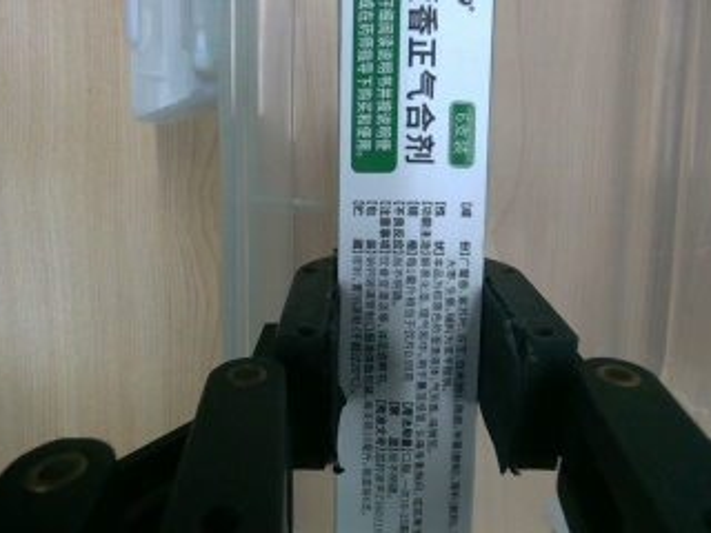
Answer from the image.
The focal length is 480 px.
Would pixel (x=314, y=212) be more than 10 in from the camera in this shot?
A: Yes
B: No
Answer: B: No
Depth to pixel (x=396, y=387), please.
A: 2.3 in
B: 3.7 in
Answer: B: 3.7 in
Work out how far pixel (x=438, y=454) is from the camera's viewpoint.
A: 3.7 in
B: 2.4 in
Answer: A: 3.7 in
Estimate the distance between the camera and pixel (x=147, y=252).
A: 8.3 in
B: 14.2 in
Answer: A: 8.3 in
Quick one: depth of pixel (x=603, y=154)?
A: 3.0 in
B: 8.5 in
C: 5.0 in
D: 1.8 in
Answer: B: 8.5 in
Which is closest to the camera between pixel (x=136, y=431) and pixel (x=394, y=49)?
A: pixel (x=394, y=49)
B: pixel (x=136, y=431)
Answer: A: pixel (x=394, y=49)
Give the 3D distance separating pixel (x=147, y=252) and pixel (x=314, y=212).
A: 4.7 in
B: 2.9 in
C: 7.7 in
D: 1.8 in
Answer: B: 2.9 in
